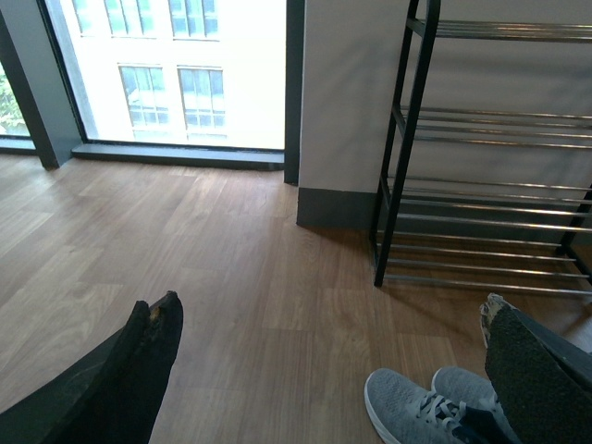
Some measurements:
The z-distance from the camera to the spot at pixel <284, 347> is 0.68m.
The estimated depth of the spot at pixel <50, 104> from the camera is 1.23m.
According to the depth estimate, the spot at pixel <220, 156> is 1.34m from the camera.
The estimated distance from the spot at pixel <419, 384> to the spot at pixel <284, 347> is 0.24m.
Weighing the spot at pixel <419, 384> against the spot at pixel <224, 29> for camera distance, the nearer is the spot at pixel <419, 384>.
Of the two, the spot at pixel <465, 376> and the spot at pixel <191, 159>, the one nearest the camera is the spot at pixel <465, 376>.
